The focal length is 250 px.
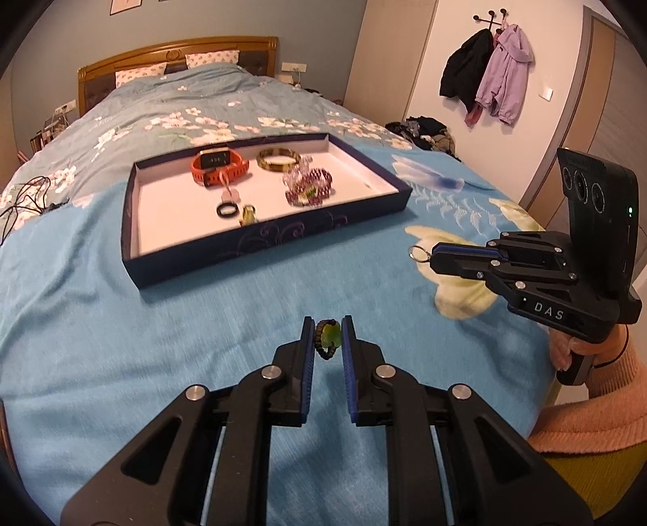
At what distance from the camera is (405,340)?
0.169 m

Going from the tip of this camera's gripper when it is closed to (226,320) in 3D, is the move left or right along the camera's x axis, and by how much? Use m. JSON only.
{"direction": "left", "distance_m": 0.067}

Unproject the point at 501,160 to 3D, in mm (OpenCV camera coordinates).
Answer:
(1138, -651, 1231)

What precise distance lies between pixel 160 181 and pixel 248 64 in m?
2.057

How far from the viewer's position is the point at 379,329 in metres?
0.173

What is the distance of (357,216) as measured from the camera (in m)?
0.248

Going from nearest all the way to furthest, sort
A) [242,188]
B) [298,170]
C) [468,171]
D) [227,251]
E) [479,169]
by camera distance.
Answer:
[227,251] → [242,188] → [298,170] → [468,171] → [479,169]

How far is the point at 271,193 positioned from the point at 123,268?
0.174 metres

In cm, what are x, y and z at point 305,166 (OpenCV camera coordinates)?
(-2.6, -11.5, 28.8)

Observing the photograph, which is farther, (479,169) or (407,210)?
(479,169)

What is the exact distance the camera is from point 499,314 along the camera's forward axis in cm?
20.1

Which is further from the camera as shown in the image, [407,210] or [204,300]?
[407,210]

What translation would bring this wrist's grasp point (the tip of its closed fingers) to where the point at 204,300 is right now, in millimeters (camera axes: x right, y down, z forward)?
(-87, -7, 31)

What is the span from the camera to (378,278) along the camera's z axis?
0.209 m

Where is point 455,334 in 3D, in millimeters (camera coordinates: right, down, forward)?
(106, 61, 179)

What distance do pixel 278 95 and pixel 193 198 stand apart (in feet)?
3.954

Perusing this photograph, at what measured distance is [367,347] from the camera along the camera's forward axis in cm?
9.8

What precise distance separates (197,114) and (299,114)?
0.416 meters

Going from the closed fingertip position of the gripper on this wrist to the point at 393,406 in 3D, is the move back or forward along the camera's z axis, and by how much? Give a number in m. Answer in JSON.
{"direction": "back", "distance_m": 0.067}

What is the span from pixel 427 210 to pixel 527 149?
1.456 m

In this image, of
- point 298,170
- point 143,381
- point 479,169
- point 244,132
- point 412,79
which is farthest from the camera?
point 412,79

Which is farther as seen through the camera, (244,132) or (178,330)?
(244,132)

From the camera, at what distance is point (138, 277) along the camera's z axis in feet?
0.474

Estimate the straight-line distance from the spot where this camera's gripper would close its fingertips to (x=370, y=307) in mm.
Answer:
65

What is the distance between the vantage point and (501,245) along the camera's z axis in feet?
0.527

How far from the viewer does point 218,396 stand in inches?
2.83

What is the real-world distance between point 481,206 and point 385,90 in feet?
6.868
